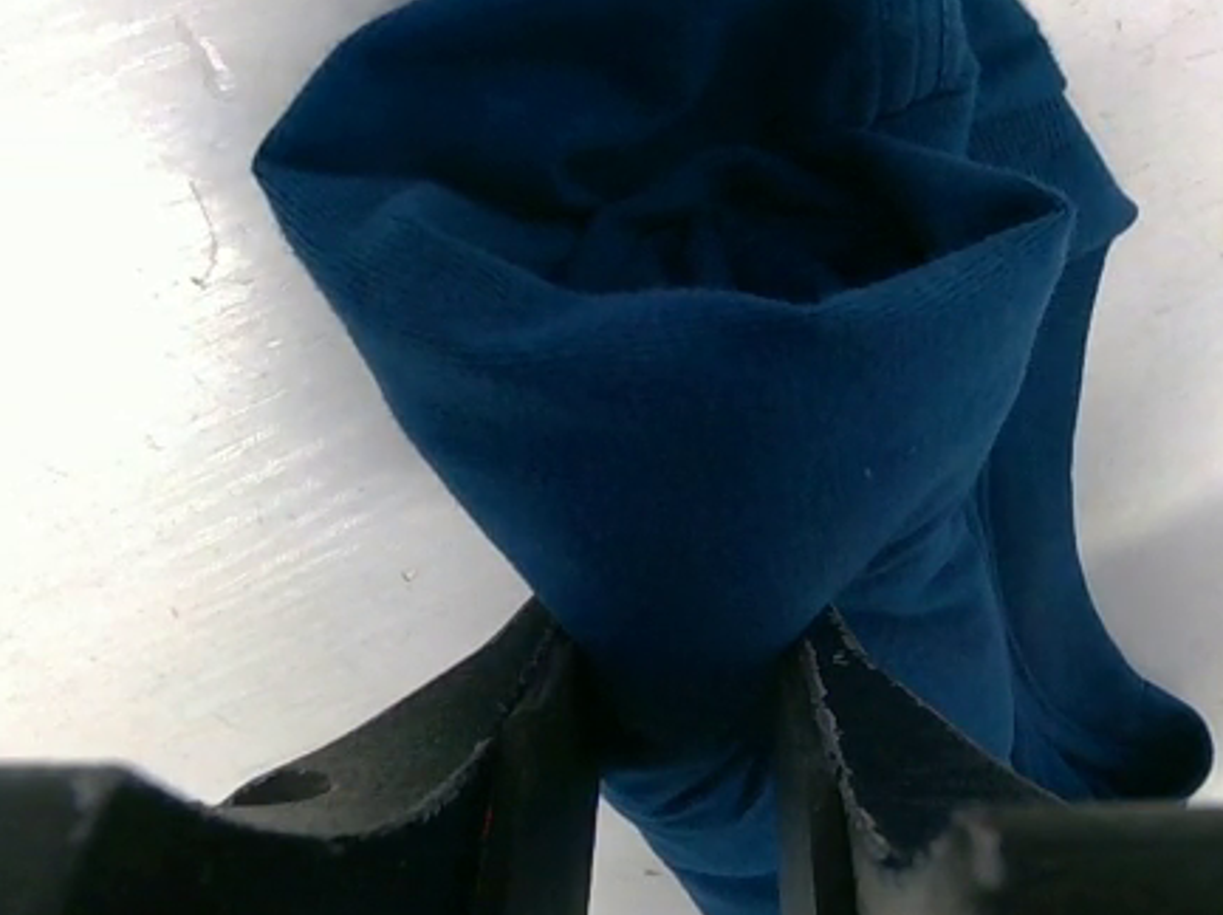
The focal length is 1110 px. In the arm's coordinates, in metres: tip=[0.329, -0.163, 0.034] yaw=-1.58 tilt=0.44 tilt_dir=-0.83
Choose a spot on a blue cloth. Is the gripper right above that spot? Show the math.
Blue cloth: pixel (701, 221)
Spot straight below the gripper: (694, 587)
Offset right in the picture: about 0.007 m
Offset up in the picture: about 0.045 m
Picture right, in the arm's axes = (cos(yaw), sin(yaw)) = (cos(-1.58), sin(-1.58)) = (-0.009, -1.000)
Picture up, in the arm's axes = (-sin(yaw), cos(yaw)) = (1.000, -0.009)
Move = offset right * picture right + offset up * picture up = 0.007 * (-0.009, -1.000) + 0.045 * (1.000, -0.009) = (0.045, -0.007) m
Target = tip + move = (0.329, -0.163) + (0.045, -0.007) = (0.374, -0.170) m
Length of the move = sqrt(0.045^2 + (-0.007)^2) = 0.046 m
Lined up (within 0.02 m)? 0.046 >= 0.02, so no
